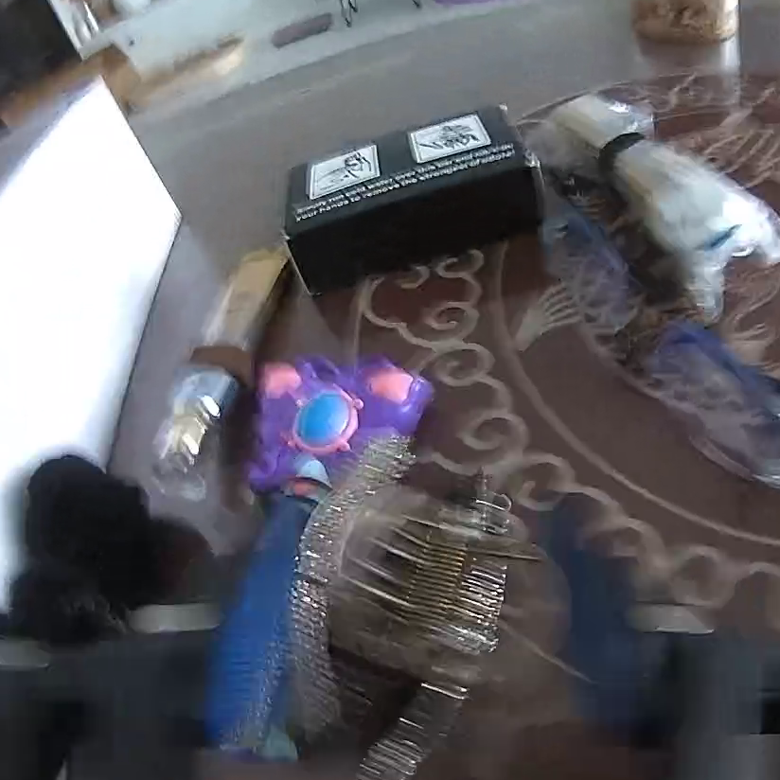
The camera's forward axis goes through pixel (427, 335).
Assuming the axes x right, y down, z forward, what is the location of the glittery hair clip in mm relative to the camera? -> (1, 44, 113)
